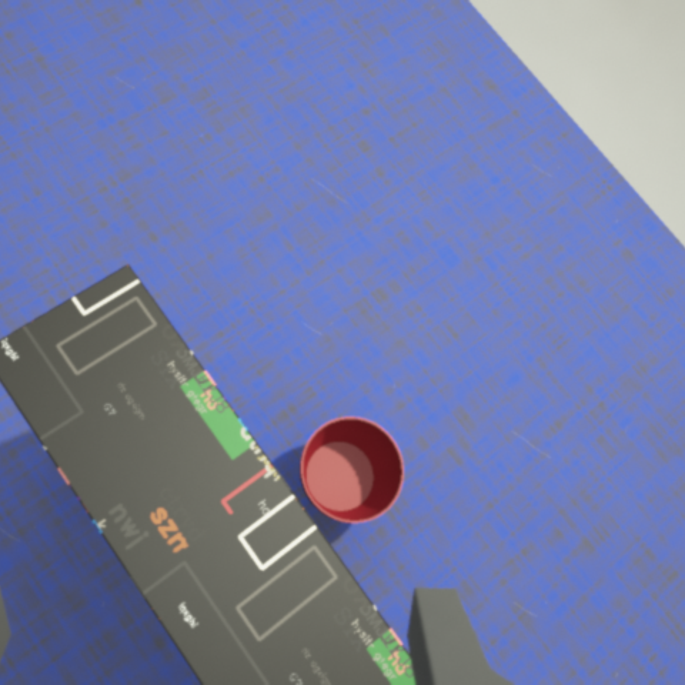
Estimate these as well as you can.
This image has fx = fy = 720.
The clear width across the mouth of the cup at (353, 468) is 5.4 centimetres.
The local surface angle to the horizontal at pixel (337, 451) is 0°.
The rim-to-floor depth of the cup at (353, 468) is 3.4 centimetres.
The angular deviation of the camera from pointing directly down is 21°.
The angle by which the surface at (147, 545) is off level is 0°.
